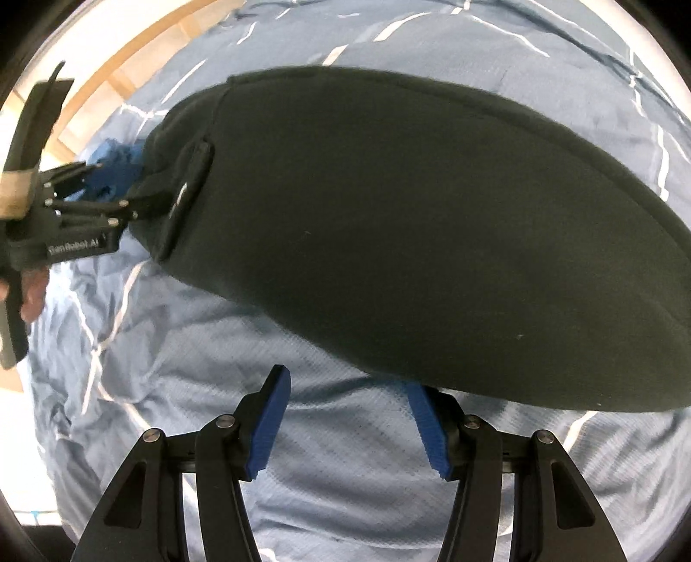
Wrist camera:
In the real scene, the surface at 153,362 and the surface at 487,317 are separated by 205 mm, point to point.
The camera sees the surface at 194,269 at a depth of 138 mm.
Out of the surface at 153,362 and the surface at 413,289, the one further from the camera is the surface at 153,362.
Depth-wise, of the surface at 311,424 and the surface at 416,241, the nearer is the surface at 416,241.
